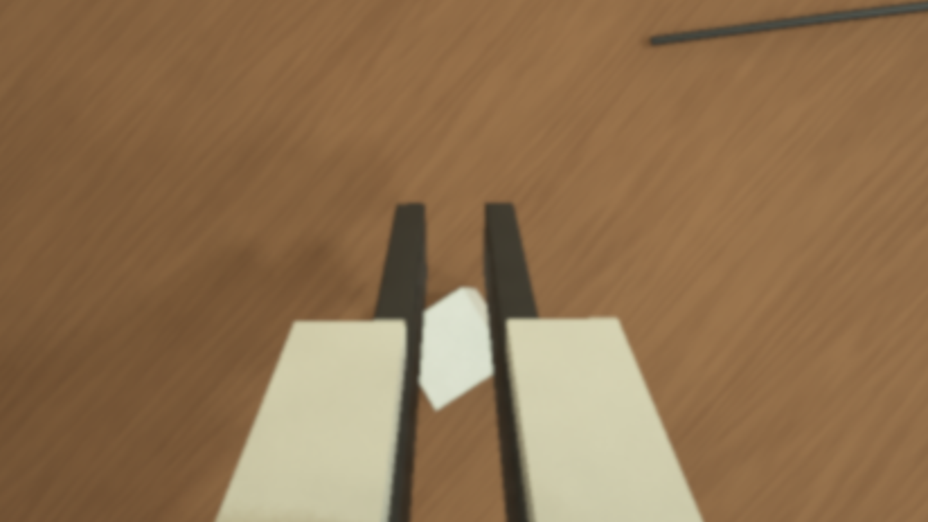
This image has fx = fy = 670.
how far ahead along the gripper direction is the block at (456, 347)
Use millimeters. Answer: 11
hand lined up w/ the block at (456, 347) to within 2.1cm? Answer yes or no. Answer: no
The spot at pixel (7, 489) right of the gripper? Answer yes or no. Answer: no
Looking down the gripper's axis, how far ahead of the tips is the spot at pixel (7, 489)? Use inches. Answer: 1.3
